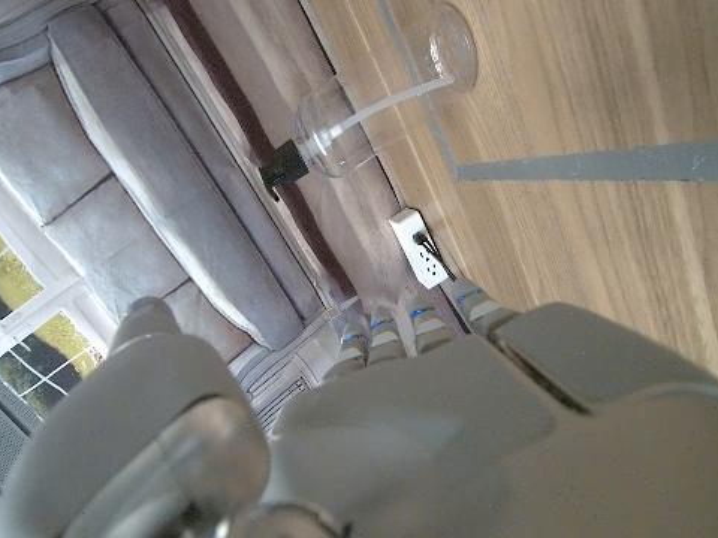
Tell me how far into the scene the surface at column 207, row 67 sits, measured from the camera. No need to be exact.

510 millimetres

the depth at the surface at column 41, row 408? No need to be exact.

548 millimetres

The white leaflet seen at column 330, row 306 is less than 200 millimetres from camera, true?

I can't find the white leaflet in this picture.

